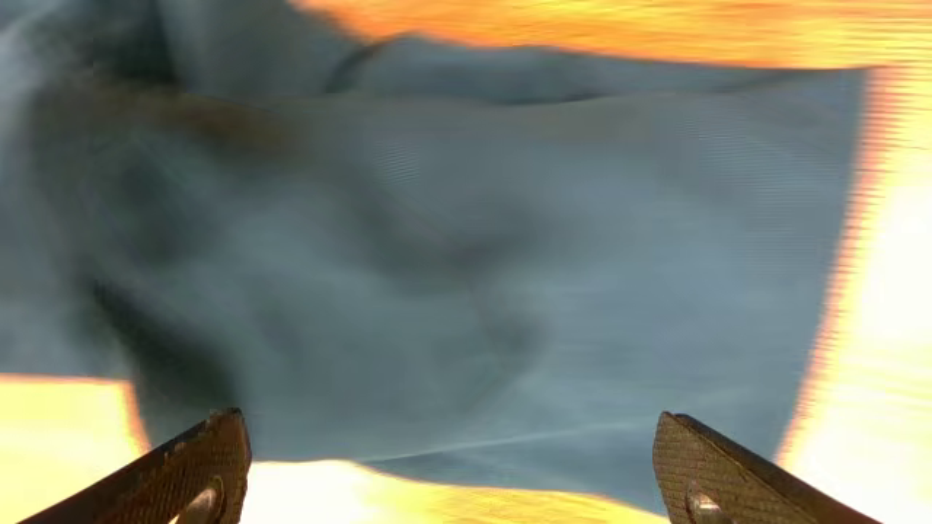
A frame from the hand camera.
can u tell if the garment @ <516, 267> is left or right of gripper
right
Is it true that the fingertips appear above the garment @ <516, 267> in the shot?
no
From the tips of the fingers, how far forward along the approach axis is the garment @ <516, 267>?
10.0 centimetres
